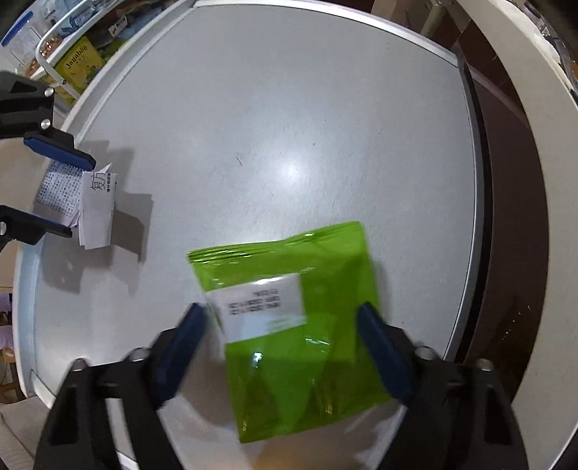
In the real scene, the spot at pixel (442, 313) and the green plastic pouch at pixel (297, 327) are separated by 9.5cm, point to point.
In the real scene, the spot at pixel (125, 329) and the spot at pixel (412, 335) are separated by 18.0cm, point to point.
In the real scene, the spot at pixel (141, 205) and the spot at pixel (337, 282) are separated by 12.7cm, point to point.
